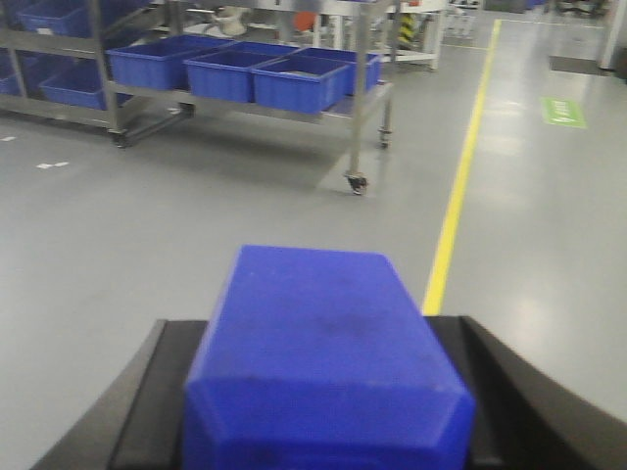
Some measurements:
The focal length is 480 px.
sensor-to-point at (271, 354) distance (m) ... 0.08
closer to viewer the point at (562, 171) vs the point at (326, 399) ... point at (326, 399)
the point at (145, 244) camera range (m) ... 1.93
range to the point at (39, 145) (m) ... 2.78
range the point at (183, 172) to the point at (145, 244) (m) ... 0.67
